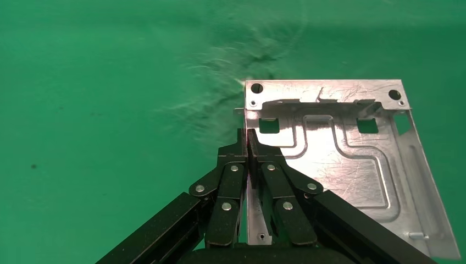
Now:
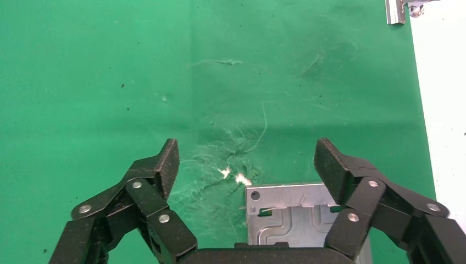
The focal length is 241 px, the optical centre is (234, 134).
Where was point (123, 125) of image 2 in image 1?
[114, 16]
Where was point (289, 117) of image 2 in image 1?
[336, 13]
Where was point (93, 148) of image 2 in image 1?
[78, 47]
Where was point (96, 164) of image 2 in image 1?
[84, 67]
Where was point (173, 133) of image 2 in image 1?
[181, 29]
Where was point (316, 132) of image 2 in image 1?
[370, 36]
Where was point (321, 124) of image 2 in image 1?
[379, 25]
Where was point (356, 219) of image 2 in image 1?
on the gripper
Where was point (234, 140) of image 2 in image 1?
[260, 40]
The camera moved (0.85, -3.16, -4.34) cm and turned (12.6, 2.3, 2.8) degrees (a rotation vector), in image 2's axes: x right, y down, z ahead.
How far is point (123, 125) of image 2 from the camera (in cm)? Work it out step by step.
Same point in image 1: (114, 16)
Lens distortion: small
Without the rotation = (114, 16) rotated by (-12.6, -2.3, -2.8) degrees = (107, 80)
Shift in y = 80 - 125 = -45 px
Pixels from centre = 80 - 134 = -54 px
Depth = (focal length * move down - pixels from centre * move ahead) / shift = (241 * (-3.16) - (-54) * (-4.34)) / (-45) = (-761.56 - 234.36) / (-45) = -995.92 / (-45) = 22.1 cm
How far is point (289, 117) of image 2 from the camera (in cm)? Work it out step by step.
Same point in image 1: (336, 13)
Lens distortion: small
Without the rotation = (336, 13) rotated by (-12.6, -2.3, -2.8) degrees = (313, 71)
Shift in y = 71 - 117 = -46 px
Pixels from centre = 71 - 134 = -63 px
Depth = (focal length * move down - pixels from centre * move ahead) / shift = (241 * (-3.16) - (-63) * (-4.34)) / (-46) = (-761.56 - 273.42) / (-46) = -1034.98 / (-46) = 22.5 cm
